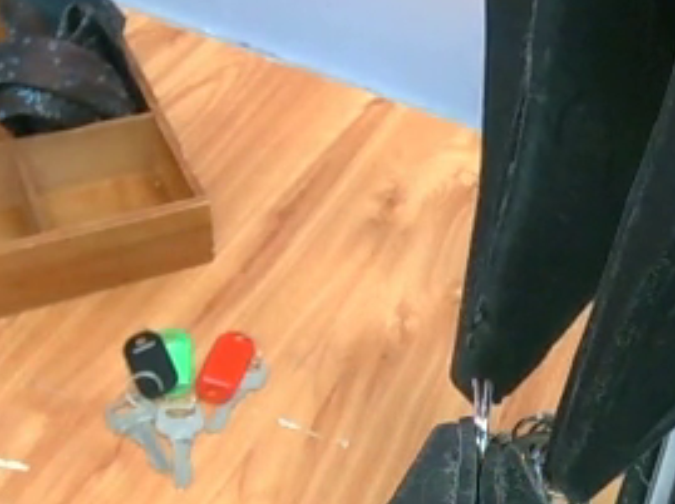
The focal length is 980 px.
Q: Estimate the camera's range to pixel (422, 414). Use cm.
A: 53.9
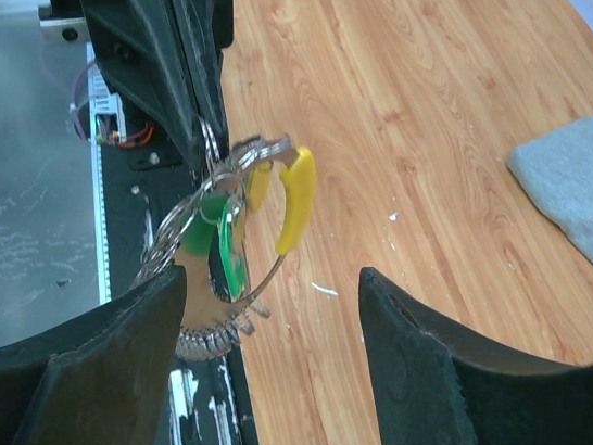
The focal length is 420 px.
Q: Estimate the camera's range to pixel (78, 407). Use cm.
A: 7.3
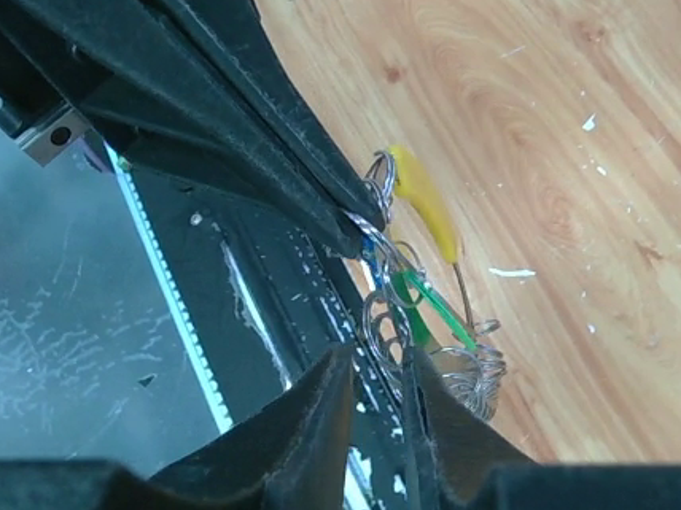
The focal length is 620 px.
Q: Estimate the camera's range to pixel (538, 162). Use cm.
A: 48.2
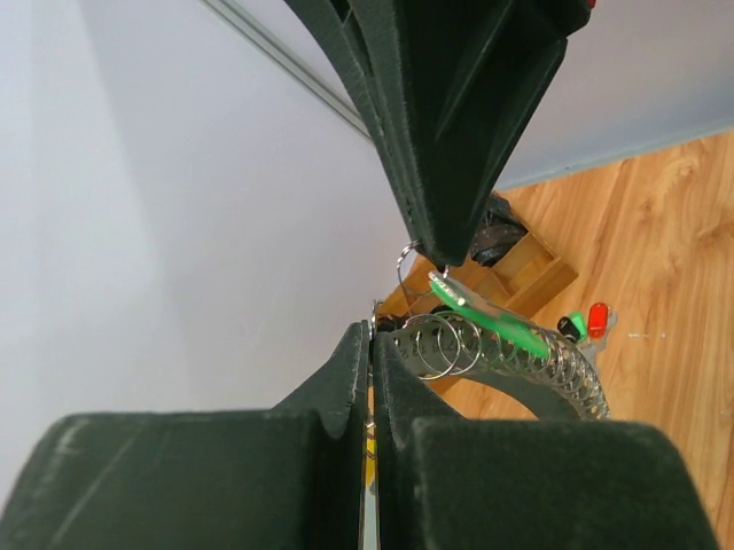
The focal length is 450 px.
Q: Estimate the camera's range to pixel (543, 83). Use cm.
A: 14.1
